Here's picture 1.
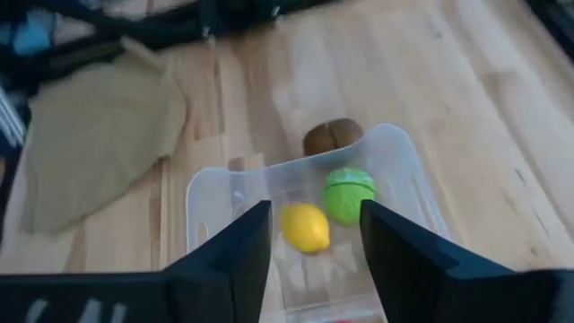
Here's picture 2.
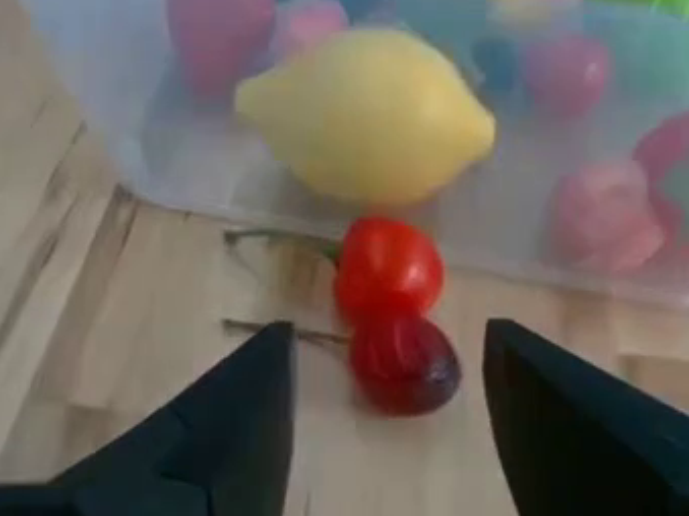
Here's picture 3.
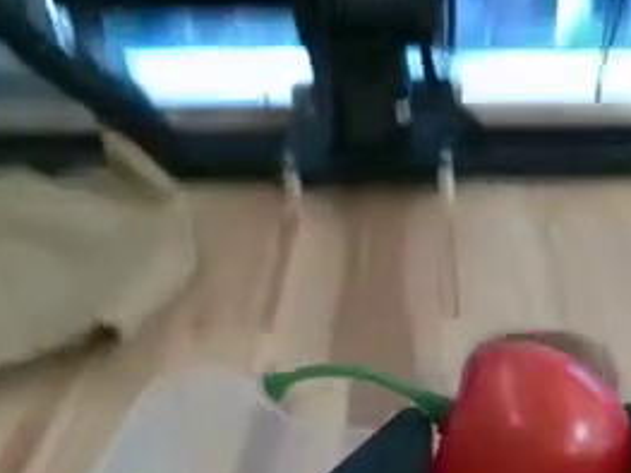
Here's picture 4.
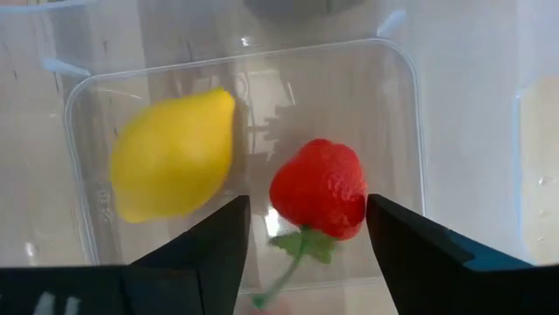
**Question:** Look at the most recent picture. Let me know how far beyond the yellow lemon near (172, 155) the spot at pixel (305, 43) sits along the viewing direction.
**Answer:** approximately 2.1 cm

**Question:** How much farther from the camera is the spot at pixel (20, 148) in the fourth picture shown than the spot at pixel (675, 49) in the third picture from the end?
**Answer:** 3.8 cm

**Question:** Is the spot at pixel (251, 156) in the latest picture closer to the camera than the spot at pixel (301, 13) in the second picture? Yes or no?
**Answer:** no

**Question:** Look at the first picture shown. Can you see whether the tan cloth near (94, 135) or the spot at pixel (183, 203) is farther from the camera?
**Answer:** the tan cloth near (94, 135)

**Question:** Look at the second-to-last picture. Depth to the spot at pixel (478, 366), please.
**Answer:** approximately 10.0 cm

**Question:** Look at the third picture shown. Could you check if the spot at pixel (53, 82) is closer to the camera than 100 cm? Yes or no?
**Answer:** yes

